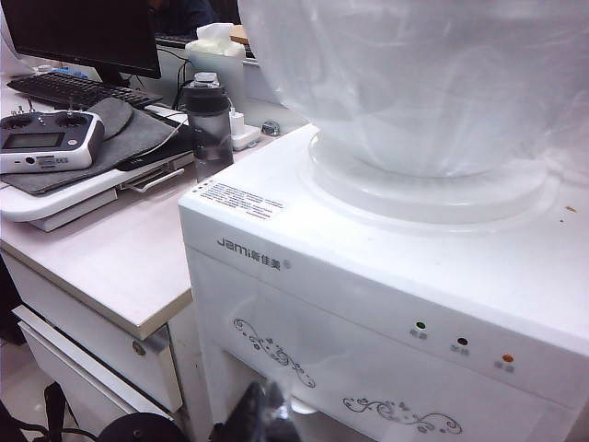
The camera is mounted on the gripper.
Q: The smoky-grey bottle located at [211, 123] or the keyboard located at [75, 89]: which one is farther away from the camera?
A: keyboard
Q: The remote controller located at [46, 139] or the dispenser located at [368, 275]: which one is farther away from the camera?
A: remote controller
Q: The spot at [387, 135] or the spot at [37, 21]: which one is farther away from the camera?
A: spot at [37, 21]
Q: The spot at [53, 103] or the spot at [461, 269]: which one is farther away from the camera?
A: spot at [53, 103]
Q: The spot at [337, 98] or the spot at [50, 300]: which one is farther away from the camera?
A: spot at [50, 300]
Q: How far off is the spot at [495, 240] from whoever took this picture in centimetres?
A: 28.0
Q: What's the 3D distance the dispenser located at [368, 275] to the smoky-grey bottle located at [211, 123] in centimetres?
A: 52.4
